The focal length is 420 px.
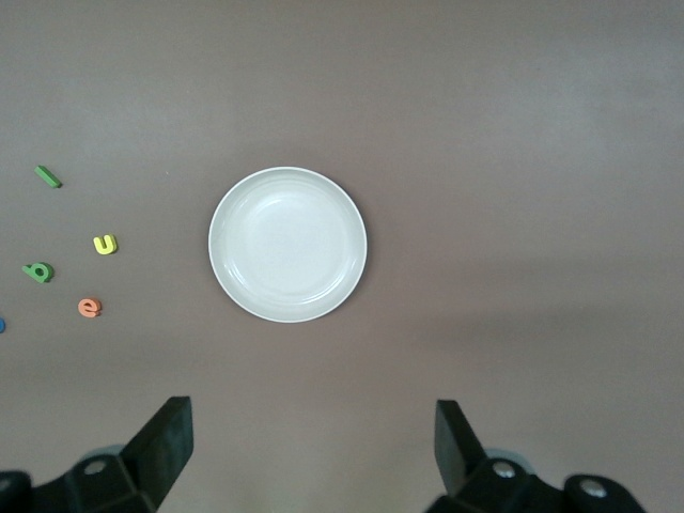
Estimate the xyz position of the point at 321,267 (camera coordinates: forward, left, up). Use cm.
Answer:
(54.5, 3.1, -1.3)

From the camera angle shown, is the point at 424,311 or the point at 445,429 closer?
the point at 445,429

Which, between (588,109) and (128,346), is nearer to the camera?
(588,109)

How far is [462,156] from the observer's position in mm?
523

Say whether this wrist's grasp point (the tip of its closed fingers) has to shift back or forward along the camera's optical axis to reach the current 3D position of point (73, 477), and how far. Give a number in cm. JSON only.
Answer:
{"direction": "back", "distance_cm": 6.2}

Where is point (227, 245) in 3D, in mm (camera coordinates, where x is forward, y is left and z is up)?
(534, 152, 17)

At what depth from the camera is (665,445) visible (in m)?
0.600

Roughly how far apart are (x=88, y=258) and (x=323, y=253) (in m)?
0.314

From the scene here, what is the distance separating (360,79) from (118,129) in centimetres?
31.0

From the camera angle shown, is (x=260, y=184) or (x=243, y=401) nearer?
(x=260, y=184)

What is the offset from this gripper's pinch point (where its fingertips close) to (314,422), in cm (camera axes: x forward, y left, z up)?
(43.0, 3.2, -17.7)

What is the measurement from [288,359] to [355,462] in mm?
188

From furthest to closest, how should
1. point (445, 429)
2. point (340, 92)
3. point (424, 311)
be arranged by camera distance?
point (424, 311) > point (340, 92) > point (445, 429)

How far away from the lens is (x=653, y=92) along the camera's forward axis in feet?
1.669

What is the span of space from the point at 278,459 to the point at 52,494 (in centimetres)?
55.7

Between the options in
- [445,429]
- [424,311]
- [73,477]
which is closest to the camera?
[73,477]

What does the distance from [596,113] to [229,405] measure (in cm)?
62.5

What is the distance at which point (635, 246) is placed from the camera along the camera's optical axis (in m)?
0.546

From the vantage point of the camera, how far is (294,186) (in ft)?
1.713

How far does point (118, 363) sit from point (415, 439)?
43.7 centimetres

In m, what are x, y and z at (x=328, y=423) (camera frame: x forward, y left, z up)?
(0.594, 0.023, -0.238)

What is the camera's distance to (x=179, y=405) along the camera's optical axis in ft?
0.454

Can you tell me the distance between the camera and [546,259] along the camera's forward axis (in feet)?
1.798

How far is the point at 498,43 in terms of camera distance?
1.633 feet

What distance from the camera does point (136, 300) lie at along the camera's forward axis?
22.00 inches

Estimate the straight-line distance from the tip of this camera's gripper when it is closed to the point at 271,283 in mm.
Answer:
395

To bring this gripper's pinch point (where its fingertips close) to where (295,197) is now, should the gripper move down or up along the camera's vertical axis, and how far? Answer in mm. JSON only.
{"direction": "up", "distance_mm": 137}
